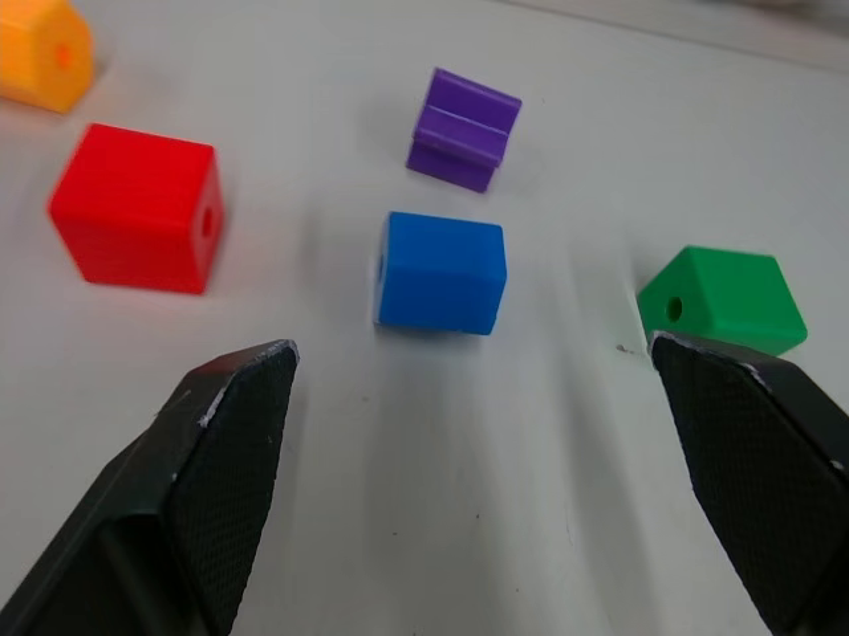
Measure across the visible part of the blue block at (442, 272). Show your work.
Physical span ≈ 3.0 cm
Endpoints: (435, 330), (449, 218)
Span in the image = √((449 - 435)² + (330 - 218)²) = 113 px
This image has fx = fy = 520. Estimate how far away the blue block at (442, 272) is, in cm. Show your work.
Distance from the camera = focal length × physical span / span in the image = 520 × 3.0 / 113 = 13.8 cm
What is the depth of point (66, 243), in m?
0.12
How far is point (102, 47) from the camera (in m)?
0.18
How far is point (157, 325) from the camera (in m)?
0.13
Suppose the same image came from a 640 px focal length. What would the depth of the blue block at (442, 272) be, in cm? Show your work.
Distance from the camera = focal length × physical span / span in the image = 640 × 3.0 / 113 = 17.0 cm
